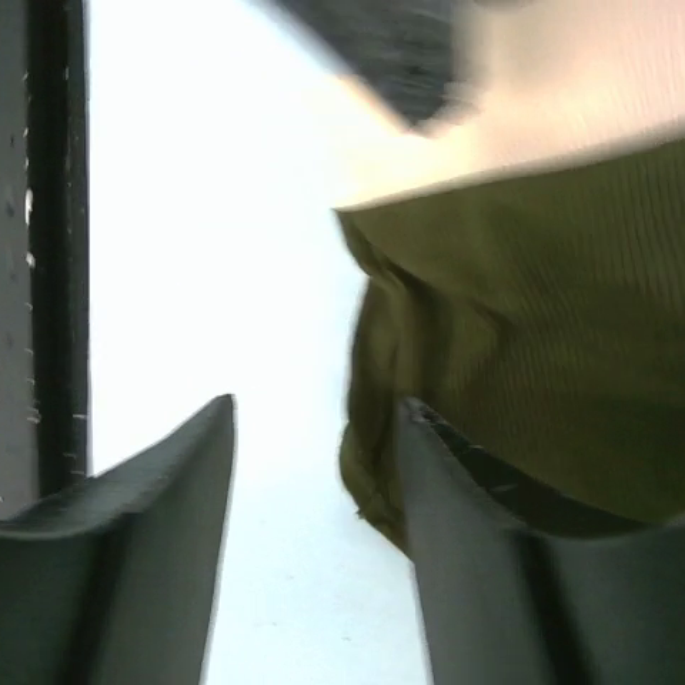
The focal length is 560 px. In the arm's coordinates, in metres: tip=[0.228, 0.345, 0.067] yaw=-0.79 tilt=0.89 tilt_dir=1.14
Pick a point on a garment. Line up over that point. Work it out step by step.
Garment: at (574, 310)
Going straight down, the gripper lands at: (344, 384)
Error right in the picture ≈ 0.064 m
Error up in the picture ≈ 0.024 m
Picture right, in the arm's axes = (cos(yaw), sin(yaw)) = (cos(-0.79), sin(-0.79)) = (0.704, -0.710)
Picture up, in the arm's axes = (-sin(yaw), cos(yaw)) = (0.710, 0.704)
Move = error right · picture right + error up · picture up = 0.064 · (0.704, -0.710) + 0.024 · (0.710, 0.704) = (0.062, -0.029) m
New position = tip + move = (0.228, 0.345) + (0.062, -0.029) = (0.290, 0.316) m
Length of the move = √(0.062² + (-0.029)²) = 0.068 m
Lined up to begin with (within 0.02 m)? 0.068 ≥ 0.02, so no
